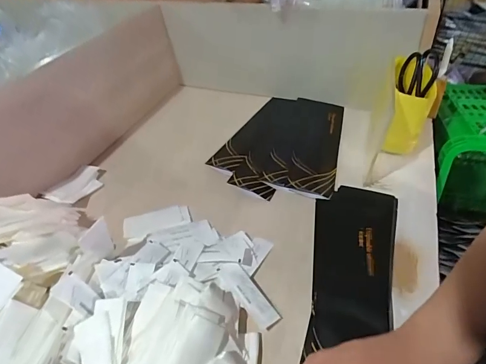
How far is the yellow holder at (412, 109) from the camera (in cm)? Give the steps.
Edge pixels: (418, 52), (402, 154)
Actual size ≈ 18.1 cm
Size in the image = sqrt((418 - 402)^2 + (154 - 52)^2) = 103 px
Focal length ≈ 350 px
Distance from the camera = focal length * actual size / size in the image = 350 * 18.1 / 103 = 61.5 cm
